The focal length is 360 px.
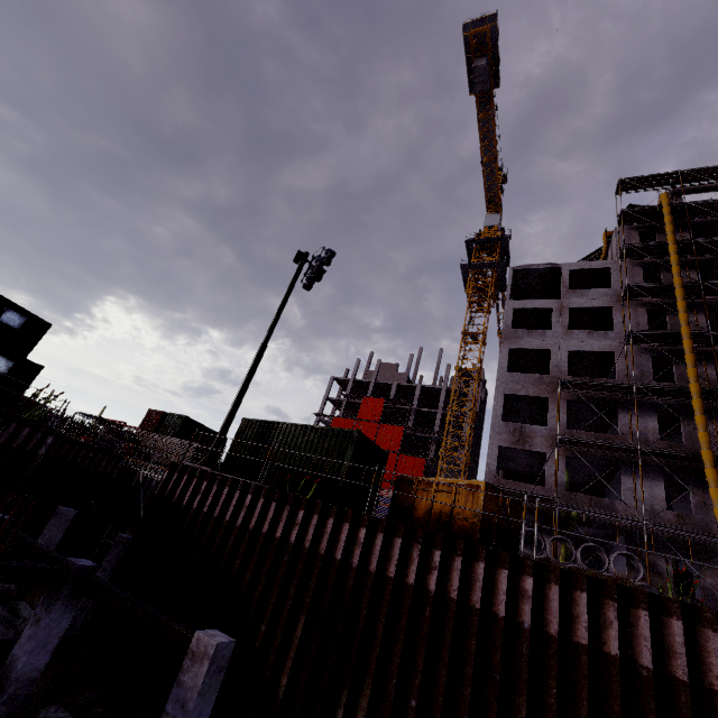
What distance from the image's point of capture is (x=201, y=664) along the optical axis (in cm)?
697

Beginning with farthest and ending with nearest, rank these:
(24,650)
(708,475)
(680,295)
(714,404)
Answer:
(680,295), (714,404), (708,475), (24,650)

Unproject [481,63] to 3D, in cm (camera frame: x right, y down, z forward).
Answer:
(1266, -3047, 3700)

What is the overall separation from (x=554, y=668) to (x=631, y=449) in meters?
18.5

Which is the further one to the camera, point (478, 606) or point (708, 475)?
point (708, 475)

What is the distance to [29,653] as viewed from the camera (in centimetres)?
848

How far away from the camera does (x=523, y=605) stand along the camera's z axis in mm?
7637

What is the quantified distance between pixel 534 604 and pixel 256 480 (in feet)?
31.4

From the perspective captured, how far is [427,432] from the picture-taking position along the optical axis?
56.6 m

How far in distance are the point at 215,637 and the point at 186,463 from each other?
7.22 metres

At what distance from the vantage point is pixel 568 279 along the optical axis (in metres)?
29.5

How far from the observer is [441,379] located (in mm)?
69375

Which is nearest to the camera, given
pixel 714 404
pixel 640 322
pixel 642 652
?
pixel 642 652

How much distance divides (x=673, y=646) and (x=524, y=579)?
8.32 ft

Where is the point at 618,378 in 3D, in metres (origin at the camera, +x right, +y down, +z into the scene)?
(17.49, 1.32, 24.17)

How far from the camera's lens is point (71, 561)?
9438mm

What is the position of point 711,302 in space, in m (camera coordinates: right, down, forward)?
(24.16, -3.88, 24.58)

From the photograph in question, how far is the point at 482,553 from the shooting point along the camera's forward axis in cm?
834

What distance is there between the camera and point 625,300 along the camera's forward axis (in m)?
26.6

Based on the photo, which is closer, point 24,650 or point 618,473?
point 24,650

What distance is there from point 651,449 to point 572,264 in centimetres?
1649

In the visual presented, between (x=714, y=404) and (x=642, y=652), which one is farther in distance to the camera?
(x=714, y=404)

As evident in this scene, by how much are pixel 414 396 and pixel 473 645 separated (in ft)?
160
